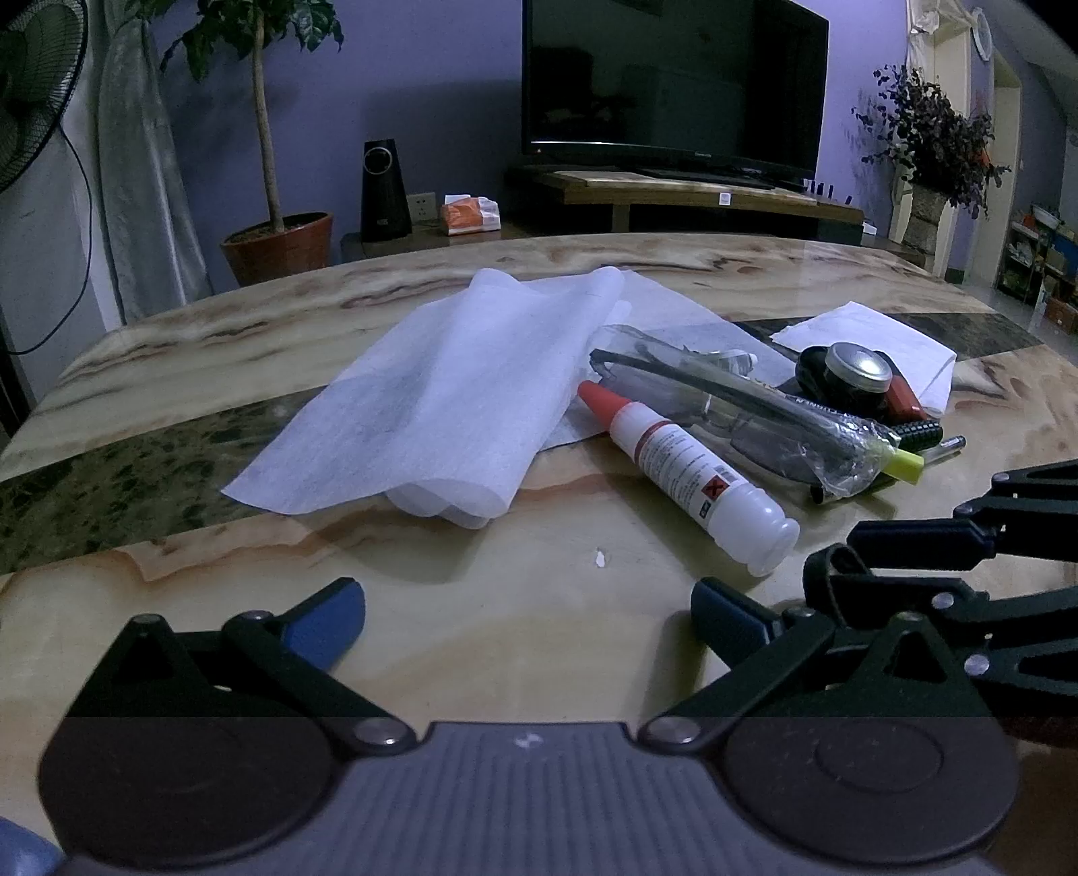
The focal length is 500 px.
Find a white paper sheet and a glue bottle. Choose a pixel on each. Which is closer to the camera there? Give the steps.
White paper sheet: at (926, 363), depth ~ 29.2 cm
Glue bottle: at (739, 515), depth ~ 15.9 cm
Depths: 15.9 < 29.2
Answer: glue bottle
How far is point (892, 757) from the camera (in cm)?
4.1
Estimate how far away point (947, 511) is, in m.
0.186
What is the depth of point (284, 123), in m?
0.991
